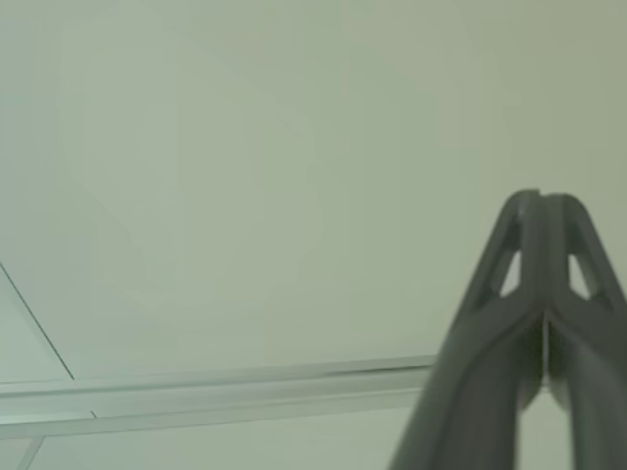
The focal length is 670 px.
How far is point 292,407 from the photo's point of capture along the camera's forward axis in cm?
113.0

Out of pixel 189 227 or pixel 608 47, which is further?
pixel 189 227

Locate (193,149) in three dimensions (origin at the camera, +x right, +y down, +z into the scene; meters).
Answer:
(-0.149, -0.114, 0.946)

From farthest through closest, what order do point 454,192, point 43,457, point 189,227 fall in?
point 43,457 > point 189,227 > point 454,192

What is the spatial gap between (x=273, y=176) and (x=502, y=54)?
0.354m

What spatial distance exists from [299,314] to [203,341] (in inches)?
6.71

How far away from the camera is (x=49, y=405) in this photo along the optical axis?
1.260 metres

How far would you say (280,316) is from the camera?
44.25 inches

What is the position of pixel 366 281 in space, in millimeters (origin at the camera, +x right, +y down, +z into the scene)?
(82, 72, 1048)

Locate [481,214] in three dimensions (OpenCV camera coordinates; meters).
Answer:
(0.231, -0.026, 0.920)

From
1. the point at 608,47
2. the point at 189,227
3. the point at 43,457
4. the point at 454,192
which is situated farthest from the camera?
the point at 43,457

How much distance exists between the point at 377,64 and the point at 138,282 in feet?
1.716

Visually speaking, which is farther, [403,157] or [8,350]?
[8,350]

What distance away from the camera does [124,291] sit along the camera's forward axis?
3.738ft

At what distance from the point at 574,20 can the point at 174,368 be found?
865 millimetres

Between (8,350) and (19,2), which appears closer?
(19,2)

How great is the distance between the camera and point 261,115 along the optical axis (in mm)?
894

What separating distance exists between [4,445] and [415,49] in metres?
0.888

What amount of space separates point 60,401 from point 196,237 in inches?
16.21

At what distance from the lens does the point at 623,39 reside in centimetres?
72.8

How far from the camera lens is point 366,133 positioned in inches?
34.81

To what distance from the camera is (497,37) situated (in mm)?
763

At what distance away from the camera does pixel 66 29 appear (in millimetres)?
869
